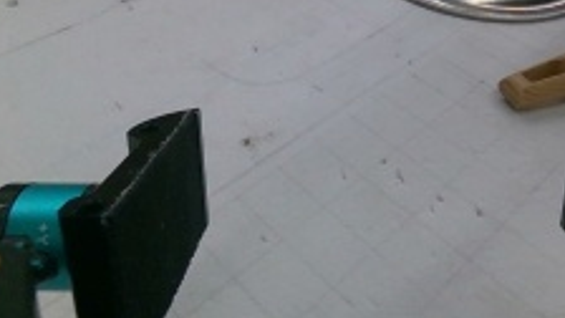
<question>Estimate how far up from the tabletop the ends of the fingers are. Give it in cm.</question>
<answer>The tips are 7.2 centimeters up.</answer>
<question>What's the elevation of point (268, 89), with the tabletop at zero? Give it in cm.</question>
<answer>Its height is 0.0 centimeters.</answer>
